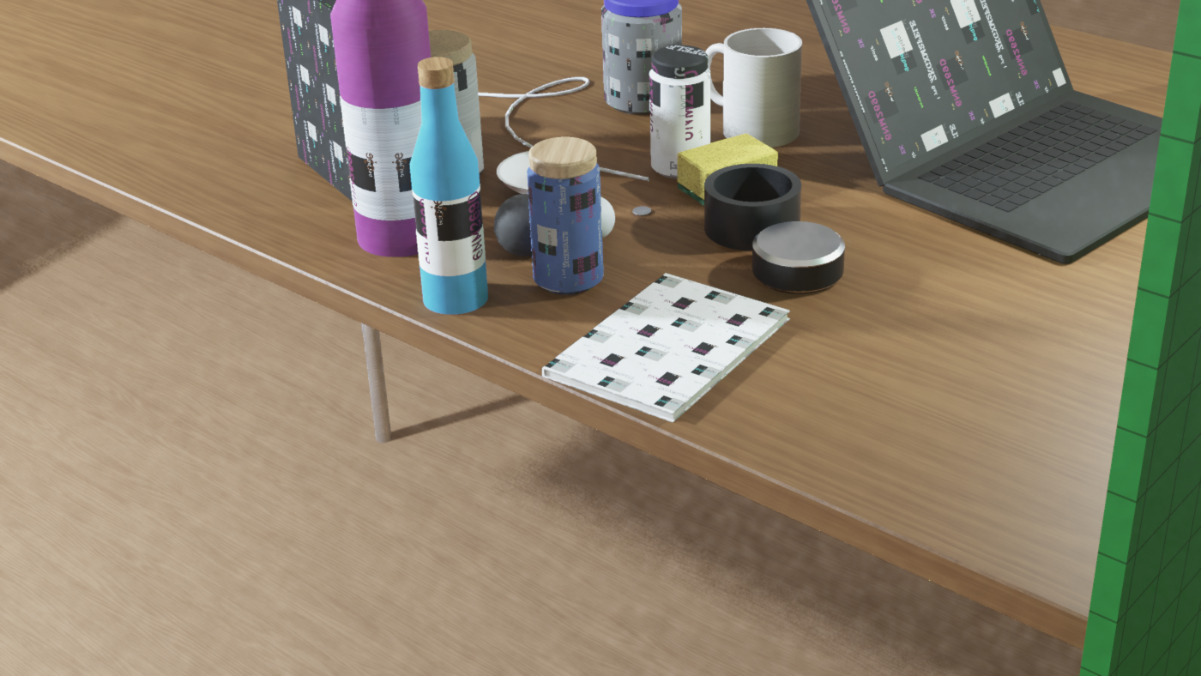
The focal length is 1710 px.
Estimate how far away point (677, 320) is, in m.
1.516
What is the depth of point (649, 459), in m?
2.958
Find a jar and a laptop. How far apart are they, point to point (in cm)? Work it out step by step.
Jar: at (678, 105), depth ≈ 172.9 cm
Laptop: at (988, 121), depth ≈ 182.9 cm
Difference across the image ≈ 33.7 cm
Depth difference = 182.9 - 172.9 = 10.0 cm
Total distance = sqrt(difference across the image^2 + depth difference^2) = sqrt(33.7^2 + 10.0^2) = 35.2 cm
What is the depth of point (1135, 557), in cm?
113.0
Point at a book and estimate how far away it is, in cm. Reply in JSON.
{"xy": [666, 346], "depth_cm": 147.9}
